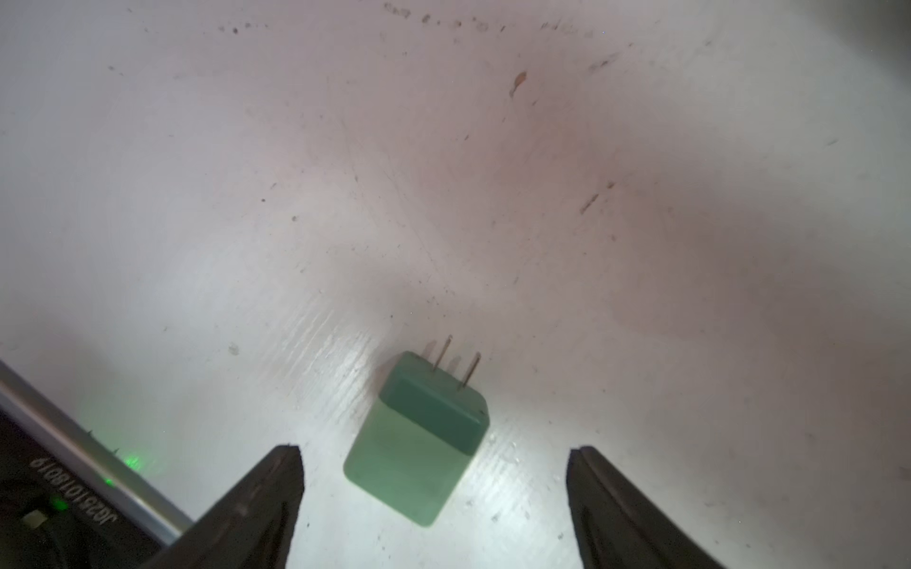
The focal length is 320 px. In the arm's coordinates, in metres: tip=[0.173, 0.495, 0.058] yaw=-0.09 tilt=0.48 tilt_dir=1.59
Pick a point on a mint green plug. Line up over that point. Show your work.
Mint green plug: at (419, 439)
Going straight down, the gripper lands at: (447, 437)
Gap right in the image ≈ -0.010 m
Gap up in the image ≈ -0.001 m
Image right, in the arm's axes = (cos(yaw), sin(yaw)) = (cos(-0.09), sin(-0.09)) = (0.996, -0.090)
Image up, in the arm's axes = (-sin(yaw), cos(yaw)) = (0.090, 0.996)
Move = gap right × image right + gap up × image up = -0.010 × (0.996, -0.090) + (-0.001) × (0.090, 0.996) = (-0.010, 0.000) m
Goal = tip + move = (0.173, 0.495) + (-0.010, 0.000) = (0.163, 0.495) m
Distance to move = √((-0.010)² + 0.000²) = 0.010 m
Lined up before the move (within 0.02 m)? 0.010 < 0.02, so yes
